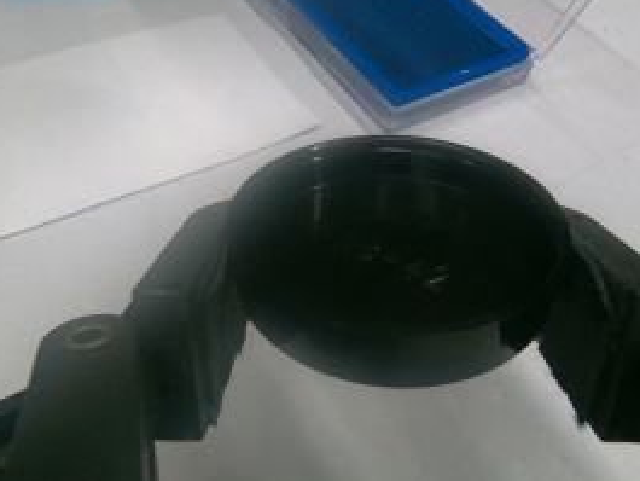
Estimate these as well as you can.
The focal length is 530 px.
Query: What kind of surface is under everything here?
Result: A plain white surface
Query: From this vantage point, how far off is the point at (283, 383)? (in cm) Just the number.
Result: 15.0
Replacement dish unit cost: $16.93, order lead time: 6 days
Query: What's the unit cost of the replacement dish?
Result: The replacement dish costs $16.93 per unit.
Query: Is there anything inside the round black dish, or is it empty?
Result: The black dish looks empty.
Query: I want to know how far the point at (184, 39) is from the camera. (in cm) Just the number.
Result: 23.3
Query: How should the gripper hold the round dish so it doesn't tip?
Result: Keep it level, grip both sides
